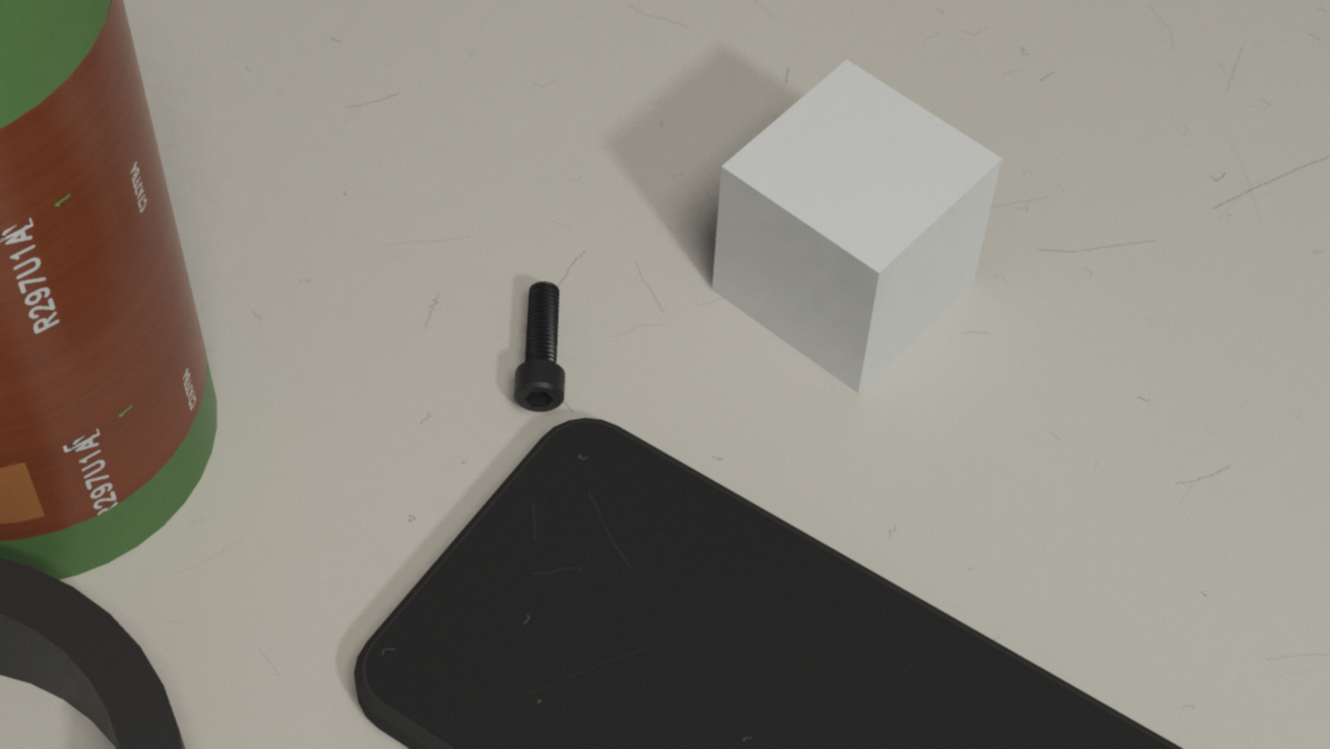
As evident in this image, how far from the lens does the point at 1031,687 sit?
36.7 centimetres

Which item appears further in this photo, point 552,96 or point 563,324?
point 552,96

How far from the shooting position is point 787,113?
404 millimetres

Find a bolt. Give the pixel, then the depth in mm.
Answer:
(541, 353), 406 mm

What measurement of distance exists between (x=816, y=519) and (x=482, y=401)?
0.216 feet

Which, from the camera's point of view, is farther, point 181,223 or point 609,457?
point 181,223

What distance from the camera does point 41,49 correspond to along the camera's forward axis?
296mm

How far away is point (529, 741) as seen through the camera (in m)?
0.359

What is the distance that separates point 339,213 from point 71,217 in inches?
4.53

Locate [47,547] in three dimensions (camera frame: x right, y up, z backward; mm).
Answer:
(-105, -30, -375)

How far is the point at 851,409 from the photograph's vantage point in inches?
16.12

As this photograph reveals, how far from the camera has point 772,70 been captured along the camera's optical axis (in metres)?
0.459

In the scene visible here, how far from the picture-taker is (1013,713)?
0.364 m

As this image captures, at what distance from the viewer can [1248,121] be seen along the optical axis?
17.91 inches

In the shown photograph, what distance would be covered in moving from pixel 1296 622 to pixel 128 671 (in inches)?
7.83

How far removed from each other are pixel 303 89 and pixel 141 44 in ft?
0.121

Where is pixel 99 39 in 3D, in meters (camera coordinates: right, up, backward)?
(-0.080, 0.047, -0.310)

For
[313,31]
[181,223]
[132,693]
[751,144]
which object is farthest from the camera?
[313,31]
